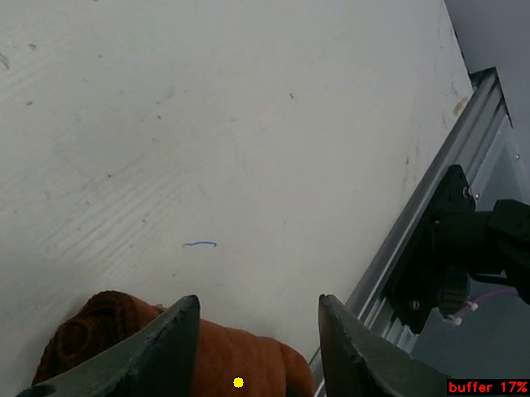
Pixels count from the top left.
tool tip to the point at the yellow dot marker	6.7 centimetres
